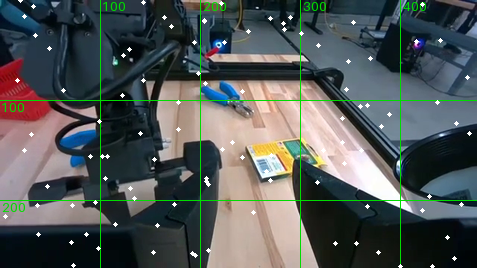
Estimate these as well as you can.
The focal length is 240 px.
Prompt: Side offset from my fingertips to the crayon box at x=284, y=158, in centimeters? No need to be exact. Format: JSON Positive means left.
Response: {"left_cm": -6}

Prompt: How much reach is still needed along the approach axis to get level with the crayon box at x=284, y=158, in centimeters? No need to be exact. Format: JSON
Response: {"value_cm": 26}

